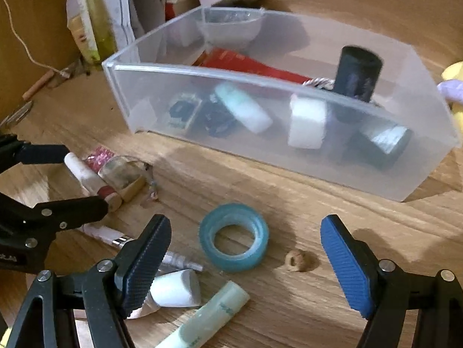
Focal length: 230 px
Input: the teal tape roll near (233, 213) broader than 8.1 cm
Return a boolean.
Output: False
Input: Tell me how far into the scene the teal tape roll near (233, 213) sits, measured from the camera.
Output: About 0.136 m
